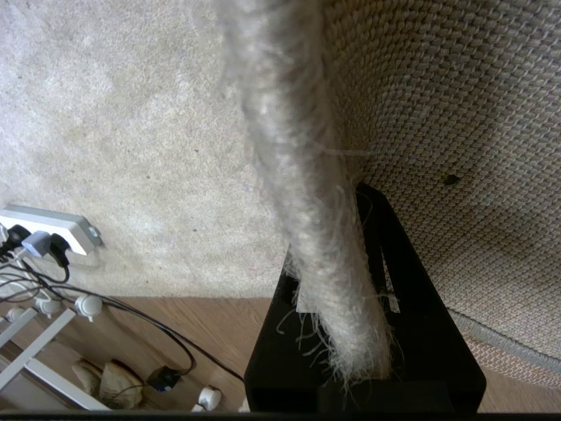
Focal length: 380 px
The surface at [126, 399] lies at a distance from the white power strip at [47, 225] of about 757 mm.
The surface at [55, 117] lies at a distance from the surface at [399, 162] of about 397 mm.
The surface at [118, 233] lies at a distance from the surface at [51, 172] of about 116 mm.
The surface at [86, 236] lies at a distance from the surface at [211, 57] of about 404 mm.
Looking through the camera, the white power strip at [47, 225] is about 585 mm away.
The camera sees the surface at [399, 162] at a depth of 208 mm.
